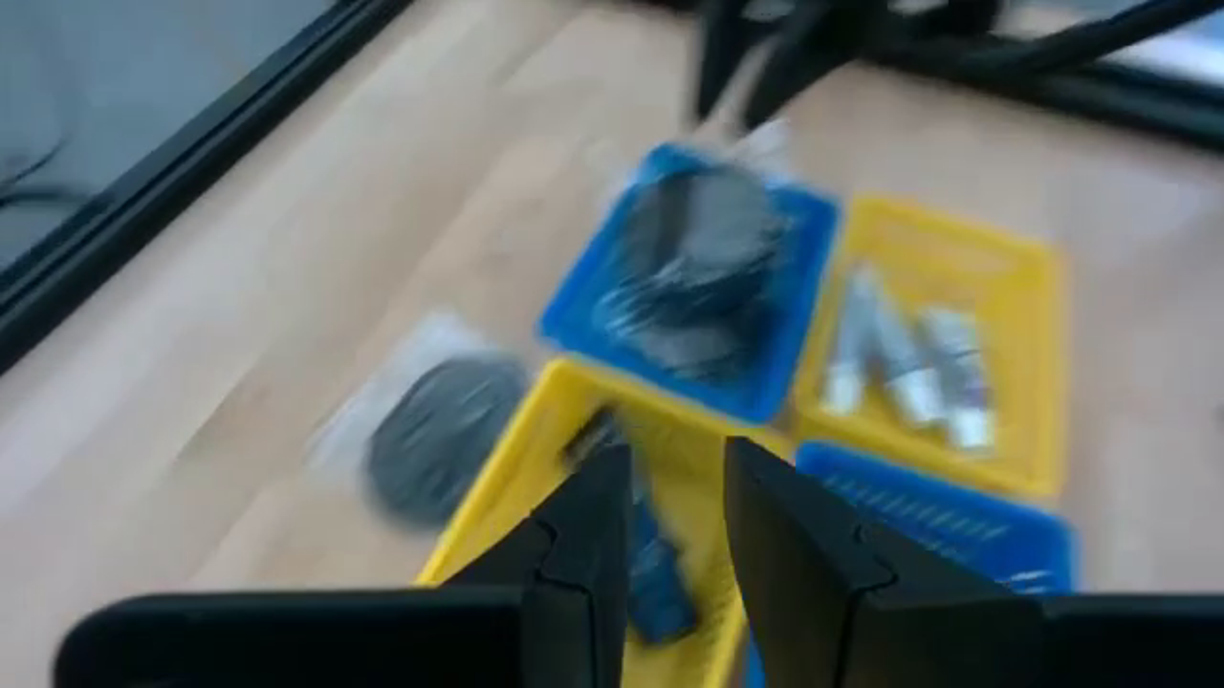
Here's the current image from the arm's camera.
Where in 3D space is the small white tube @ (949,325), relative to the camera? Use the camera axes x right, y up, z backward and give the answer in m. (0.190, 0.014, -0.351)
